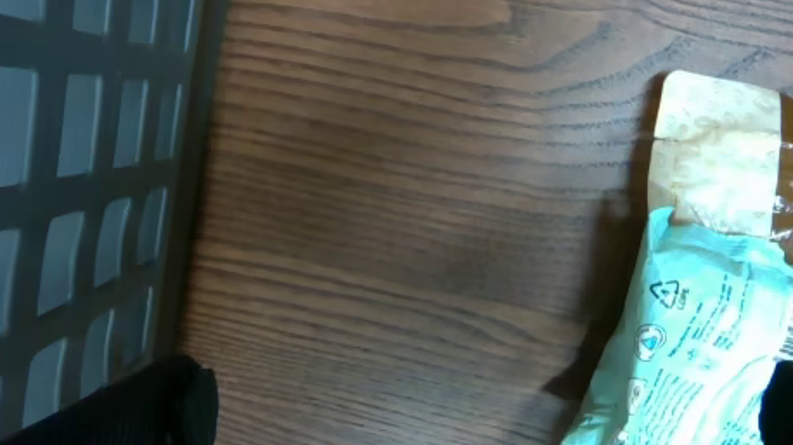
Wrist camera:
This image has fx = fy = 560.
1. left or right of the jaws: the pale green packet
right
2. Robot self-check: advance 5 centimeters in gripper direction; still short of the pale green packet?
Yes
